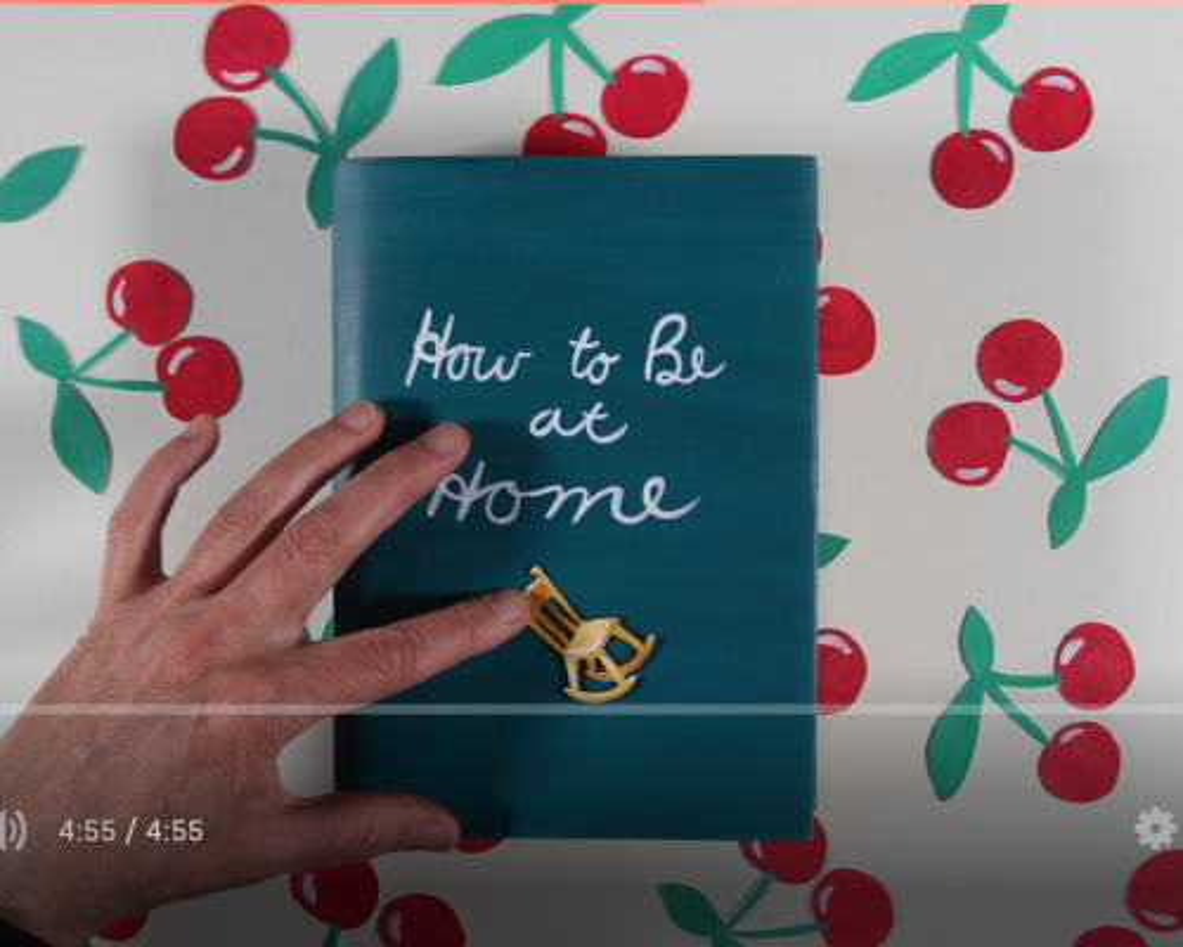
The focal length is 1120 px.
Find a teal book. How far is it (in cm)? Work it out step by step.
Location: (595, 484)
Edges: (561, 162), (628, 834)
Size in pixels = √((628 − 561)² + (834 − 162)²) = 675 px
Real size ≈ 20.8 cm
Depth = focal length × real size ÷ size in pixels = 1120 × 20.8 ÷ 675 = 34.5 cm
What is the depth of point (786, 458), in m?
0.344
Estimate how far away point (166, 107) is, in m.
0.372
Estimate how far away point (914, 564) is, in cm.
36.7
